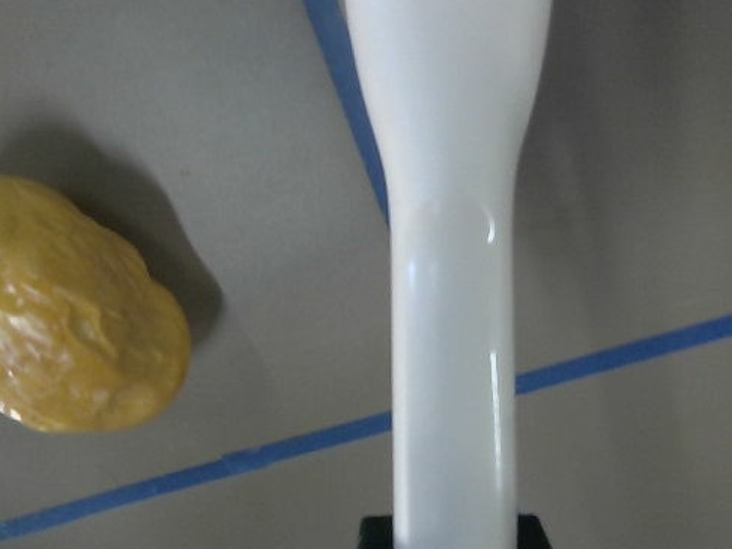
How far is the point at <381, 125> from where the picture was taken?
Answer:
12.9 cm
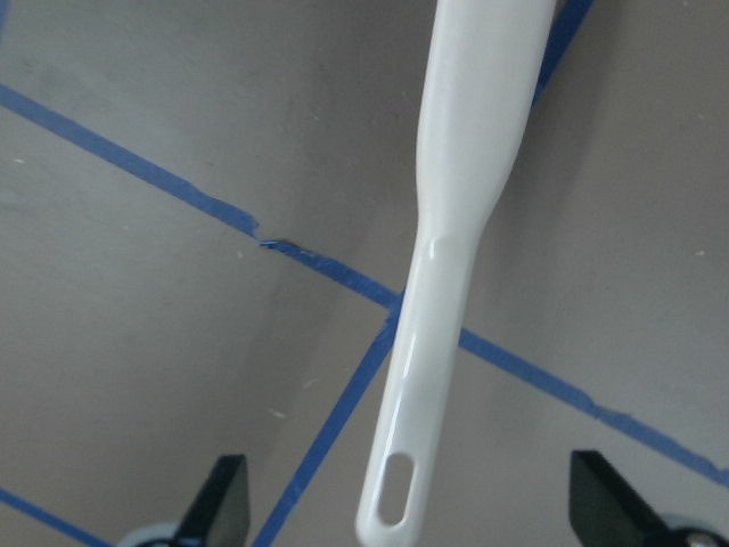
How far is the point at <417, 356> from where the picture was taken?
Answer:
19.7 cm
